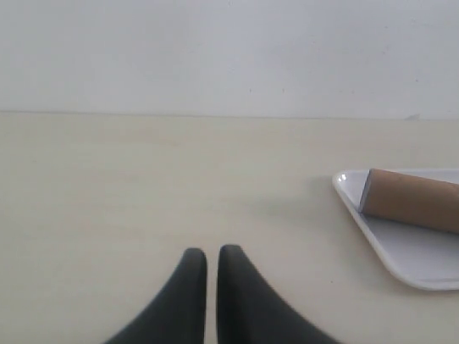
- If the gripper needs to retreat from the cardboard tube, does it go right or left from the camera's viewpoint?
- Left
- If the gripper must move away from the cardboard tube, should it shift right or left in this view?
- Left
